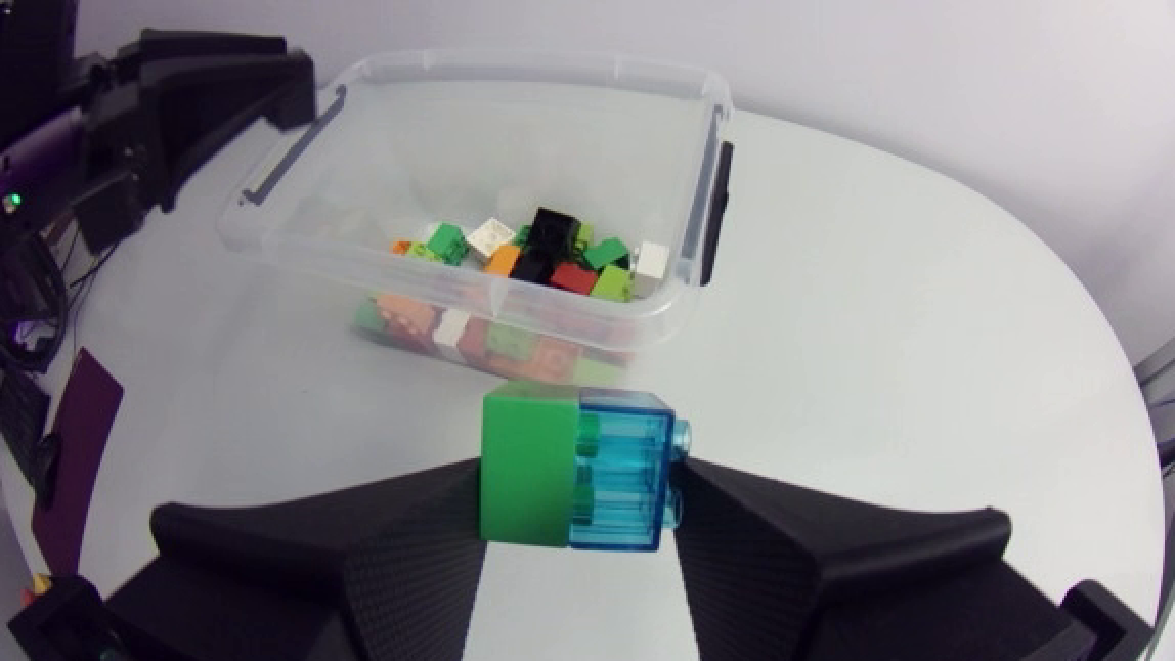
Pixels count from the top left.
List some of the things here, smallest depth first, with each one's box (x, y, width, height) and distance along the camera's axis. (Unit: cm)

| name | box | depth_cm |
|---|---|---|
| lime green toy brick | [479, 381, 104, 165] | 11.0 |
| orange toy brick | [375, 295, 61, 41] | 30.7 |
| lime green toy brick | [487, 323, 51, 39] | 31.3 |
| white toy brick | [432, 309, 39, 55] | 32.9 |
| lime green toy brick | [590, 264, 43, 39] | 34.3 |
| orange toy brick | [551, 262, 47, 33] | 34.7 |
| clear plastic storage bin | [219, 51, 514, 334] | 34.9 |
| white toy brick | [633, 241, 36, 58] | 35.2 |
| lime green toy brick | [583, 237, 45, 33] | 35.6 |
| orange toy brick | [485, 244, 37, 32] | 35.8 |
| lime green toy brick | [428, 223, 39, 43] | 37.1 |
| white toy brick | [465, 219, 51, 45] | 38.2 |

